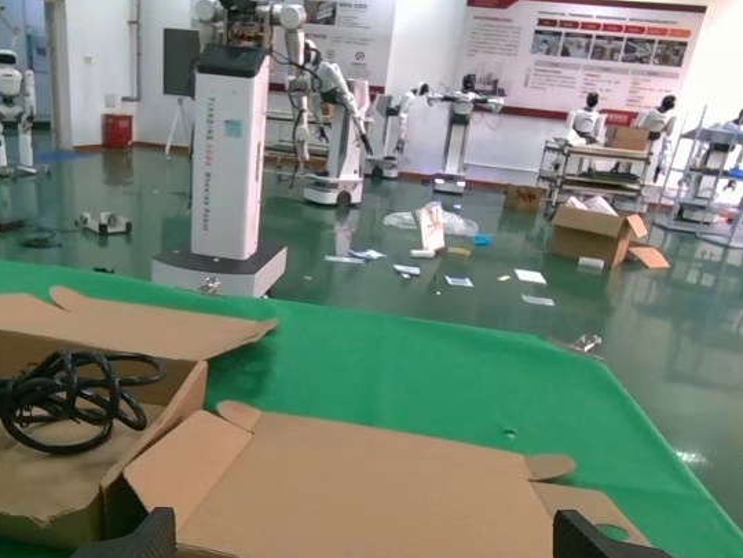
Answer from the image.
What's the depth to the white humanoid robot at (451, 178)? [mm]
6691 mm
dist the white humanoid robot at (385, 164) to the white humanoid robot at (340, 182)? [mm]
1506 mm
